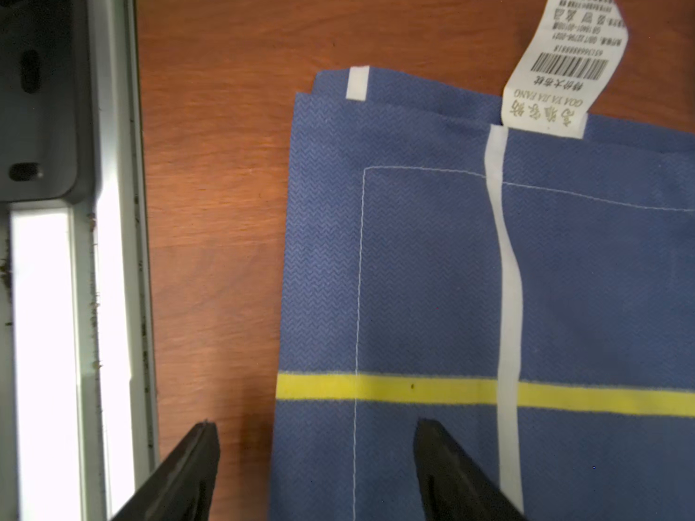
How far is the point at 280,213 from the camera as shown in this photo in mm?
122

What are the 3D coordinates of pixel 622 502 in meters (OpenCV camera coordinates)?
(0.114, 0.094, 0.139)

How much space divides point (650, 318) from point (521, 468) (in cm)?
8.4

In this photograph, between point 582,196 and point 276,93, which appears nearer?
point 276,93

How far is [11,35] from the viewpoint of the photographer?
0.097 meters

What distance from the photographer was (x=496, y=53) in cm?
14.4

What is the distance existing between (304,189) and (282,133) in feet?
0.075

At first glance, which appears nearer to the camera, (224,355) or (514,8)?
(224,355)

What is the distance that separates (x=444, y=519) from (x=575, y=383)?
3.50 inches

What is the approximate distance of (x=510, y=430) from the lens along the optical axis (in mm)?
134

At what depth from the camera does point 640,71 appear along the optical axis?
0.158 meters

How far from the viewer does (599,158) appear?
150 millimetres

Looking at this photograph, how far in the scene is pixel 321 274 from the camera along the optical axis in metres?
0.123

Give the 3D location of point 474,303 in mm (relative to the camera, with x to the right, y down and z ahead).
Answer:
(52, 17, 136)

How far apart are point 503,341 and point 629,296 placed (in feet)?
0.203

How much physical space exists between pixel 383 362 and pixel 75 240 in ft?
0.396

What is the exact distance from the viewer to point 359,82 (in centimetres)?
13.1

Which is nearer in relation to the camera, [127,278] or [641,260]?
[127,278]

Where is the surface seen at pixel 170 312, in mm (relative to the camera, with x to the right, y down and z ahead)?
(-65, 18, 110)

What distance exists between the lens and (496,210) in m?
0.140

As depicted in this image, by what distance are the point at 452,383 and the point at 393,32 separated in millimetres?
138
